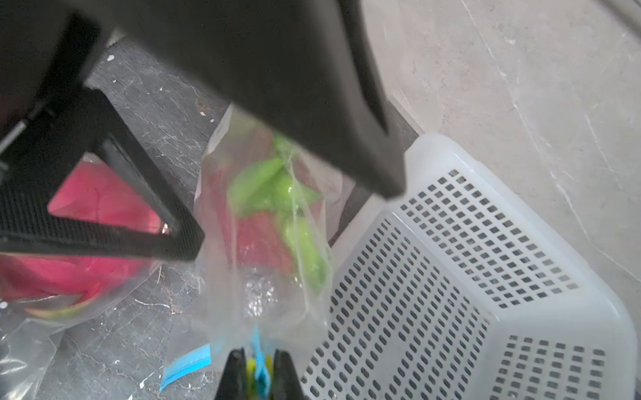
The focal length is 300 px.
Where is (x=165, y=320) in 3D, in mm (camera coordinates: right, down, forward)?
(-143, 104, 258)

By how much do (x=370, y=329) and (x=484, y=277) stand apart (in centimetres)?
14.8

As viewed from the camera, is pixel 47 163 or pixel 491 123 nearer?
pixel 47 163

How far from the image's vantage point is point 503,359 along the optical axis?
382mm

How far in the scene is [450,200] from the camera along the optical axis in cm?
35.4

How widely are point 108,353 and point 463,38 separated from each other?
0.52 meters

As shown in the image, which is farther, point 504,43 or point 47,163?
point 504,43

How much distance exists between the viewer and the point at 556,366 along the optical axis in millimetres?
355

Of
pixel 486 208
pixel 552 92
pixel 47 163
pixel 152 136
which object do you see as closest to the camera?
pixel 47 163

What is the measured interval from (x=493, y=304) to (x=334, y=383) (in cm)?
21.5

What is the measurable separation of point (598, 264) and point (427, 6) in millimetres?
387

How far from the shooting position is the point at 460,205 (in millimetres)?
354

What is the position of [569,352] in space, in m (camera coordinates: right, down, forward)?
(0.242, 0.141, 0.358)

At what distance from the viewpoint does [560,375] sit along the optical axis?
347 mm

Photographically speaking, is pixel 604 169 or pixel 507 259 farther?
pixel 604 169

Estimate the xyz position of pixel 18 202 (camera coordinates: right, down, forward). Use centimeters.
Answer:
(-9.4, 0.1, 7.9)

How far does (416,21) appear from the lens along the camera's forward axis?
44.8 centimetres

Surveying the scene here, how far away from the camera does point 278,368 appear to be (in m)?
0.08

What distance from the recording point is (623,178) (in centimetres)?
40.8

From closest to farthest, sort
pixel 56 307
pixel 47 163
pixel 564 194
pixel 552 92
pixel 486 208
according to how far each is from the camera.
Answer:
1. pixel 47 163
2. pixel 56 307
3. pixel 486 208
4. pixel 552 92
5. pixel 564 194

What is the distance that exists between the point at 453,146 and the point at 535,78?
0.16 metres

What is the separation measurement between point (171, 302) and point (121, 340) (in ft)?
0.16

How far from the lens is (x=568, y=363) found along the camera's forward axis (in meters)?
0.35
